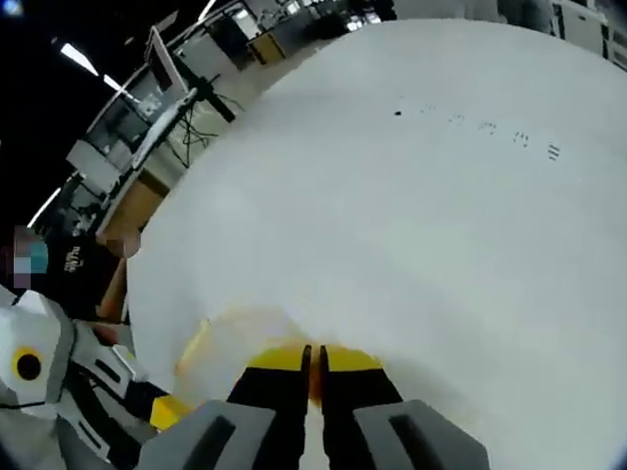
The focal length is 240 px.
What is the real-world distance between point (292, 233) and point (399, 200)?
0.399 feet

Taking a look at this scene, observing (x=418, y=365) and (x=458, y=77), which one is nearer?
(x=418, y=365)

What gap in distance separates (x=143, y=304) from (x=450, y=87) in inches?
26.04

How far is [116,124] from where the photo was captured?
133.35 inches

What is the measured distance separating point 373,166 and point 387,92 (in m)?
0.18

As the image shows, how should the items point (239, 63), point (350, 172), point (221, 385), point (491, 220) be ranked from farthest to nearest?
1. point (239, 63)
2. point (350, 172)
3. point (221, 385)
4. point (491, 220)

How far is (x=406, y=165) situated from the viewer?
24.2cm

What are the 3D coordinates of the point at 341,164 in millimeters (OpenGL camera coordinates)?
(35, 88, -292)

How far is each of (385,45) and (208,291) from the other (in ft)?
2.23

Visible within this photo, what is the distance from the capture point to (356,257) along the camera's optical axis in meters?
0.22

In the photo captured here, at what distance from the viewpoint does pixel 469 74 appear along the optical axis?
0.881ft

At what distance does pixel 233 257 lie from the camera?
301 mm

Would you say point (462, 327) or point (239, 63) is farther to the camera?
point (239, 63)

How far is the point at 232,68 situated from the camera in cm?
474.4

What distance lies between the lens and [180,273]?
0.35 metres

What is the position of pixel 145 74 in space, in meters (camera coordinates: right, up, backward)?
(-3.658, 3.558, -3.480)

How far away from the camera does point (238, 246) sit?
1.007 ft

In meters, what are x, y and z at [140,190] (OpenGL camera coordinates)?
(-1.339, 0.353, -1.507)

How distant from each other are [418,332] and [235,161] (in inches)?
17.09

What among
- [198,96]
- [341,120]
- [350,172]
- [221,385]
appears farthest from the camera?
[198,96]

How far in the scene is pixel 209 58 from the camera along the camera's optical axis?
4393 millimetres

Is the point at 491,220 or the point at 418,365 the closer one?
the point at 418,365

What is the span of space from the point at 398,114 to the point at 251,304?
1.014 feet
